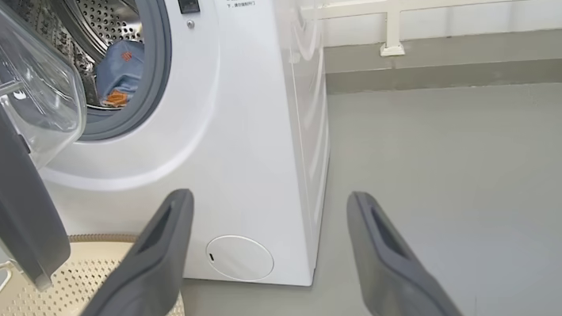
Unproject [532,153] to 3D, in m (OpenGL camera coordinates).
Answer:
(0.507, 0.010, -0.811)

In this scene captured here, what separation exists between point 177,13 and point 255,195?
0.236 m

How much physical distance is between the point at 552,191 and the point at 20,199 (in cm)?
80.2

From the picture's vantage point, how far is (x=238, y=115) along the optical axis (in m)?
0.437

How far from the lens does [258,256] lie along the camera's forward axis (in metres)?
0.563

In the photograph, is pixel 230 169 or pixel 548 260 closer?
pixel 230 169

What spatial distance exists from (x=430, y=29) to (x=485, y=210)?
64.6 cm

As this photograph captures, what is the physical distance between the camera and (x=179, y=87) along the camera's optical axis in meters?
0.453

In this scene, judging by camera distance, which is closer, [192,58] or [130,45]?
[192,58]

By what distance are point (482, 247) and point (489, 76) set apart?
0.606 meters

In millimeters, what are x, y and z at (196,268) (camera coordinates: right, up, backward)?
(-129, -171, -603)

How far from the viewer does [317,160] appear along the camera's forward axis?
630 mm

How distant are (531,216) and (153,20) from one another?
65.7cm

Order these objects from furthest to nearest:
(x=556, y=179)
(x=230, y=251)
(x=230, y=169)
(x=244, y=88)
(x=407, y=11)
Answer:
(x=407, y=11)
(x=556, y=179)
(x=230, y=251)
(x=230, y=169)
(x=244, y=88)

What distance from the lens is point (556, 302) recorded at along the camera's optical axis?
533 mm

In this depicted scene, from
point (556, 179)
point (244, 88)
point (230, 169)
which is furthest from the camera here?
point (556, 179)

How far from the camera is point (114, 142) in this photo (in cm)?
52.2

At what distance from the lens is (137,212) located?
0.562 m

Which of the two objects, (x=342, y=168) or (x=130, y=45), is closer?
(x=130, y=45)

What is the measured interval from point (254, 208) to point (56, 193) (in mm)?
312

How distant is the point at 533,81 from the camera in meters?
1.047

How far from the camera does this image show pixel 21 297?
573mm

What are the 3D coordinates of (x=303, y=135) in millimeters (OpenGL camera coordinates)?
(29, 30, -510)
